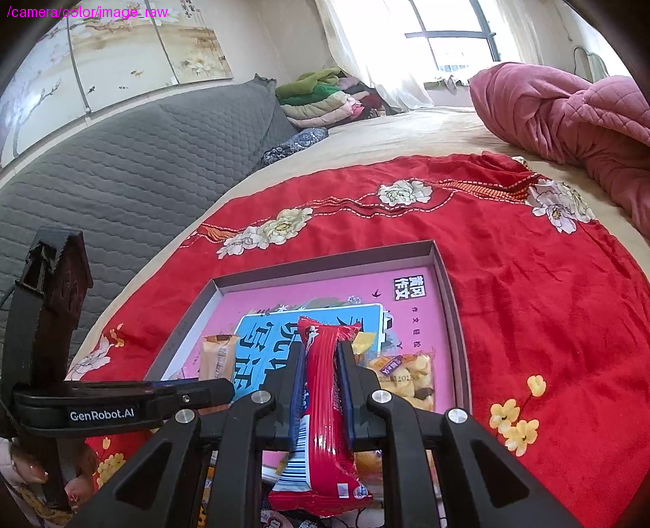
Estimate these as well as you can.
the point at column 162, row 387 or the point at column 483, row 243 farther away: The point at column 483, row 243.
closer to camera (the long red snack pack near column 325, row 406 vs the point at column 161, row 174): The long red snack pack near column 325, row 406.
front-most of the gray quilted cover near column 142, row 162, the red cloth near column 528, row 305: The red cloth.
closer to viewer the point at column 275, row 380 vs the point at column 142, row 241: The point at column 275, row 380.
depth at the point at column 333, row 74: 1.43 m.
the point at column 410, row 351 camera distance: 0.18 m.
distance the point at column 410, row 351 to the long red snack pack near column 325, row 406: 0.11 m.
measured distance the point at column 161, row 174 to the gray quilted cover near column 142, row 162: 0.09 m.
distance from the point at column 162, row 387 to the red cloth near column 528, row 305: 0.27 m.
